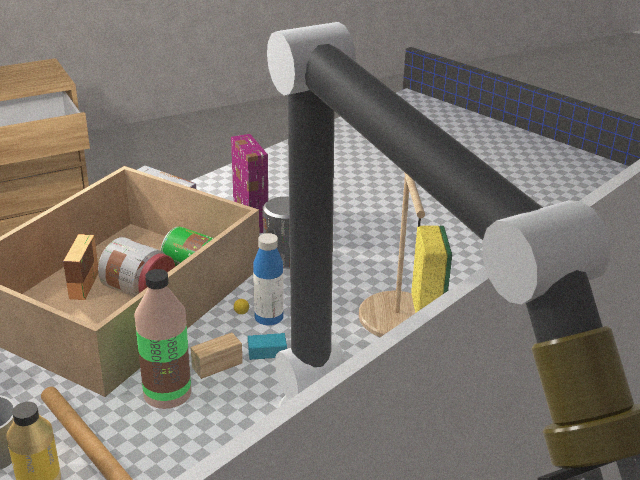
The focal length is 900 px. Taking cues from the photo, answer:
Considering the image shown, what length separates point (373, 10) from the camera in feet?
14.570

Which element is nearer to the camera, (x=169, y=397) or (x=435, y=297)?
(x=435, y=297)

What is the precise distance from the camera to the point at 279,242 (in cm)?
156.3

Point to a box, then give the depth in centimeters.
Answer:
(81, 267), 146.8 centimeters

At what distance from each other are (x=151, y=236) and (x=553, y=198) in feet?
2.661

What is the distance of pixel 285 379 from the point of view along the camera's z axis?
3.918ft

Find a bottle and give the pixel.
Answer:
(268, 281)

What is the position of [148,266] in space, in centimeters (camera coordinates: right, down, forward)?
(-27.6, 4.3, 144.6)

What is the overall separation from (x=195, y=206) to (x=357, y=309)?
1.144 ft

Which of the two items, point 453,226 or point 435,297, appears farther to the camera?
point 453,226

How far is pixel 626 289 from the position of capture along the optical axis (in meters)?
1.563

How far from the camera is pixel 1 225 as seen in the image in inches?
112.35

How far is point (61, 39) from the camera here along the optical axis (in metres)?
3.790

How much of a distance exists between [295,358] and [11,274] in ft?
1.882

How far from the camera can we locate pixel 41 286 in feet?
5.018

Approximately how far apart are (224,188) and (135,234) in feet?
0.794

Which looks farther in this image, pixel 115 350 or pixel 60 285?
pixel 60 285

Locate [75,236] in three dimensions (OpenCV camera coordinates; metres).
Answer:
(-0.432, -0.006, 1.585)

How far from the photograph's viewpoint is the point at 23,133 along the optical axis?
2.558 m
